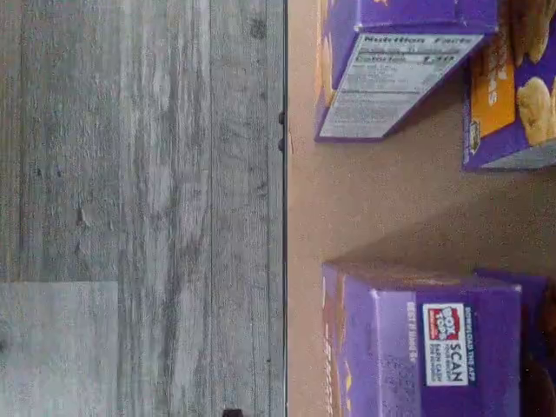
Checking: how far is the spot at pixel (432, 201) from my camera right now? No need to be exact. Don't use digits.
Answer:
Three hundred sixty-seven millimetres.
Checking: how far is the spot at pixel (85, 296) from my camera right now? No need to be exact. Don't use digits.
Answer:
Four hundred thirty millimetres.
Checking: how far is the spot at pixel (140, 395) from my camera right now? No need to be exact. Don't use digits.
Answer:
Four hundred twenty-eight millimetres.
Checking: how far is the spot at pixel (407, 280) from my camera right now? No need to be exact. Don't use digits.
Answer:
One hundred ninety-seven millimetres.
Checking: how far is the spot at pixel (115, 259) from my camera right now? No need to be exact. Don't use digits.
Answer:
Four hundred thirty-two millimetres.
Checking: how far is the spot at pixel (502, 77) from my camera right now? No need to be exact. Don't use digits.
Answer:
Three hundred millimetres.
